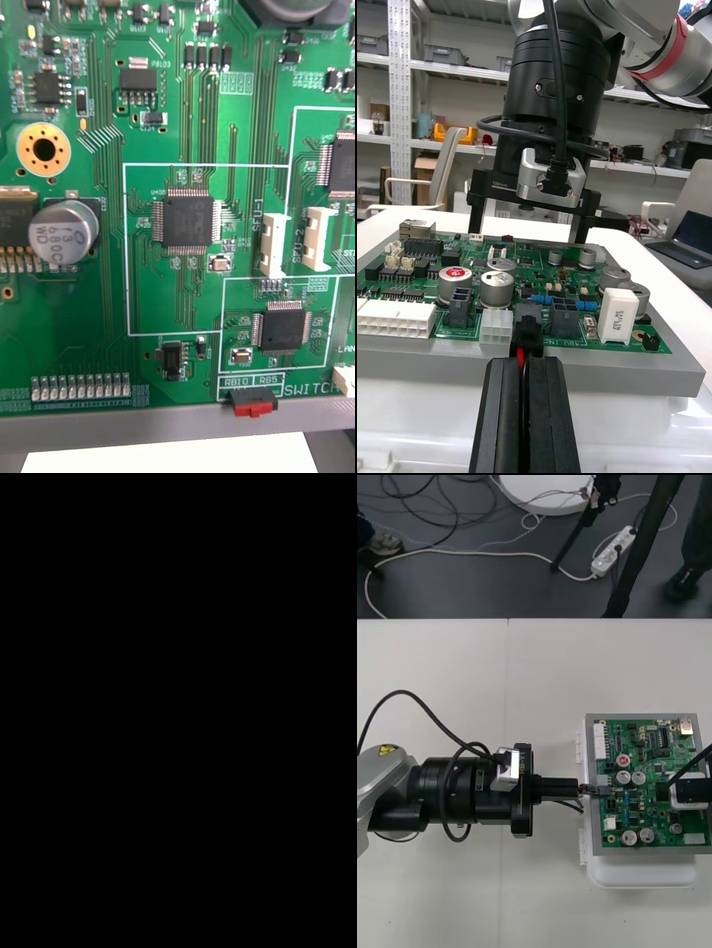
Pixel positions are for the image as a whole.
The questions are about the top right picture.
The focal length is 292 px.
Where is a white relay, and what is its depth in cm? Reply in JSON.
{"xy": [616, 314], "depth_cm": 13.4}
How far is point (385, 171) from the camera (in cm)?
228.8
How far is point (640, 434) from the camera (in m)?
0.137
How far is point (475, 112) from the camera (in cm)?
270.7
